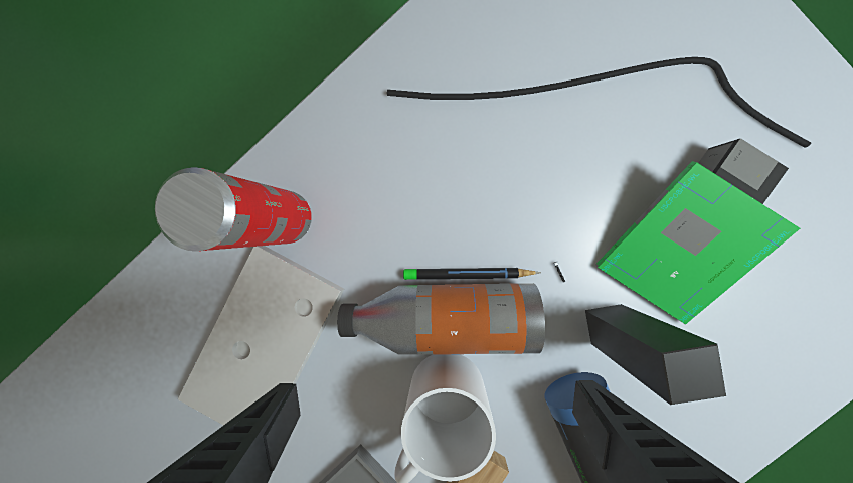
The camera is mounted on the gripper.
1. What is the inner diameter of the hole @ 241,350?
about 2cm
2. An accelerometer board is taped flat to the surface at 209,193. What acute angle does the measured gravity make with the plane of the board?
about 90°
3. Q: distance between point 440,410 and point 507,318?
about 13cm
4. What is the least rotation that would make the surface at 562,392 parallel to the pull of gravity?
about 0°
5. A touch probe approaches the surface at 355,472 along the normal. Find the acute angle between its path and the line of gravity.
about 0°
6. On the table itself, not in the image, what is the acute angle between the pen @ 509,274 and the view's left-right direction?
about 1°
